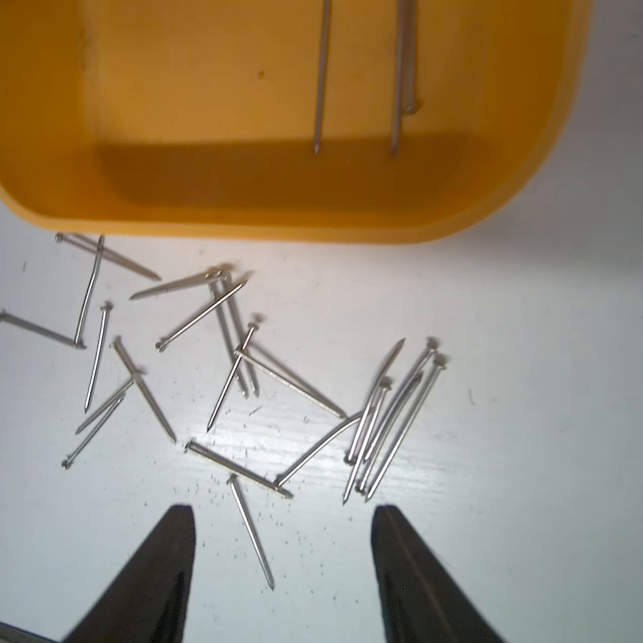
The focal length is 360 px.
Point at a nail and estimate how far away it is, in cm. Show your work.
Position in the image: (232, 480)
Edge pixels: (230, 476), (271, 589)
Size in the image = √((271 − 230)² + (589 − 476)²) = 120 px
Physical size ≈ 7.4 cm
Distance = focal length × physical size ÷ size in the image = 360 × 7.4 ÷ 120 = 22.2 cm
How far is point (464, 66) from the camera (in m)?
0.167
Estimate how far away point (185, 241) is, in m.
0.218
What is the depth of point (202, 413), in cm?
22.9
